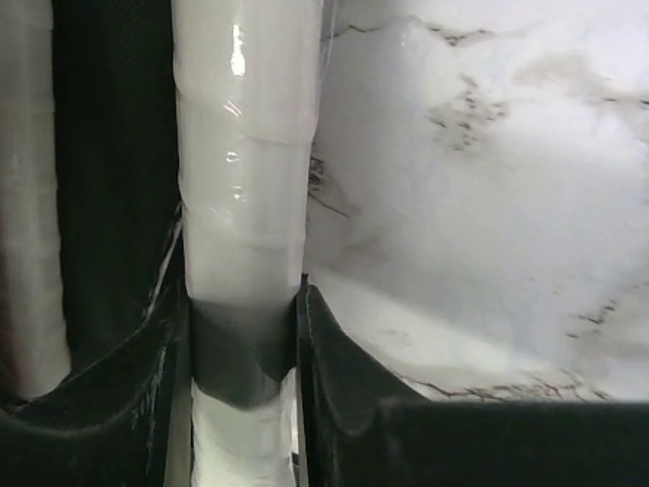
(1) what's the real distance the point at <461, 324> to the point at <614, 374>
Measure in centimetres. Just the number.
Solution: 3.7
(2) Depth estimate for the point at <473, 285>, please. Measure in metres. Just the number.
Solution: 0.148
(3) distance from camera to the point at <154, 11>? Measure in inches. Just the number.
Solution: 5.3
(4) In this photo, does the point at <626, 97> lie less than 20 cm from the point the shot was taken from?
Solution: yep
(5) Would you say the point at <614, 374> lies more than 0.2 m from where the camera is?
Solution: nope
